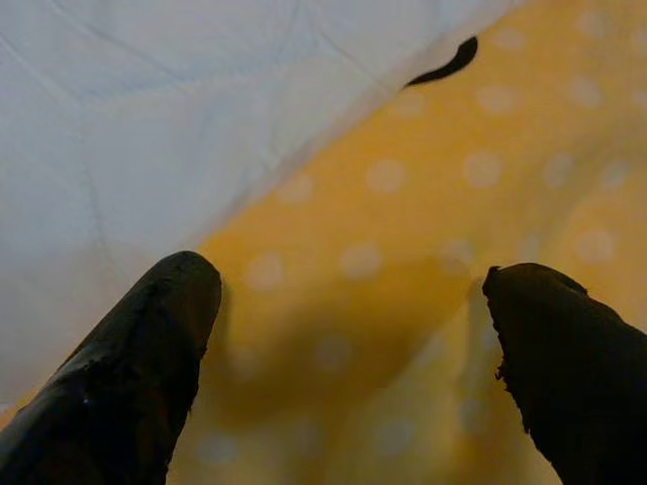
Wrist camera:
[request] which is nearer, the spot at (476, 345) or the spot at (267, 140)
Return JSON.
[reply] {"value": "spot at (476, 345)"}
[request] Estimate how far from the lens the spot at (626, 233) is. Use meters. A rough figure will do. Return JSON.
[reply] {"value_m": 0.12}
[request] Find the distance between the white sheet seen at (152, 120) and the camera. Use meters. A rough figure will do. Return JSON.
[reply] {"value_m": 0.13}
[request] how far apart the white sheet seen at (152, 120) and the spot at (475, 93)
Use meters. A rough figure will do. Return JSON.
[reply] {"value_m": 0.11}
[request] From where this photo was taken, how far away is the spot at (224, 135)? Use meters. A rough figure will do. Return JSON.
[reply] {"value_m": 0.13}
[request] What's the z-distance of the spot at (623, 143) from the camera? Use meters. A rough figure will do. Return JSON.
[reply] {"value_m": 0.13}
